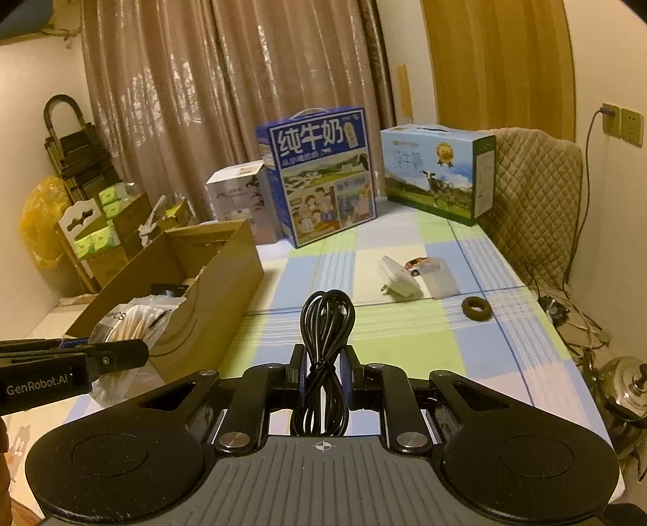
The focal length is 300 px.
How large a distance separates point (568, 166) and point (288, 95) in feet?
4.546

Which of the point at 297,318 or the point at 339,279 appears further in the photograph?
the point at 339,279

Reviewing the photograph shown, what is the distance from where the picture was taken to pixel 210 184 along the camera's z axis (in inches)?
25.79

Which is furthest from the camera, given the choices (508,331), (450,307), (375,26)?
(375,26)

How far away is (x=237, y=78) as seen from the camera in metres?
1.333

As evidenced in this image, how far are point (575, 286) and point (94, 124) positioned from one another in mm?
2890

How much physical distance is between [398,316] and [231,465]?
0.438 m

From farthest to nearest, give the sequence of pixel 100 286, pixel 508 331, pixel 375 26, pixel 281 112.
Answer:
pixel 281 112
pixel 100 286
pixel 375 26
pixel 508 331

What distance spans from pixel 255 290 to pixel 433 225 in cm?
43.3

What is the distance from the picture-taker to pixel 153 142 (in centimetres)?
157.8

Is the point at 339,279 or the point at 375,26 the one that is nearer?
the point at 339,279

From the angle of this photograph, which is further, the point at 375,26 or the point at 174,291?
the point at 375,26

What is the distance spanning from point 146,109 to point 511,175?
1.952 meters

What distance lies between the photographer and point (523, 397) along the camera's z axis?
295 mm

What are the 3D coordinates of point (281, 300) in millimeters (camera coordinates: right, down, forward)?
(-74, 37, 549)

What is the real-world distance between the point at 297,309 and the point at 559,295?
884 millimetres

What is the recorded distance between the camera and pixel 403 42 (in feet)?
2.712

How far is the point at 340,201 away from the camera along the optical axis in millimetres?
683

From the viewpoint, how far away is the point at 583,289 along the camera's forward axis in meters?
0.745

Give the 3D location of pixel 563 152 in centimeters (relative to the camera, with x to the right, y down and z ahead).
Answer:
(73.8, -39.2, 64.8)

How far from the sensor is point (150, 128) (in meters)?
1.521

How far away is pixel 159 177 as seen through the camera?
1.706 metres

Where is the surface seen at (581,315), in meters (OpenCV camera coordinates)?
(0.846, 0.116, 0.718)
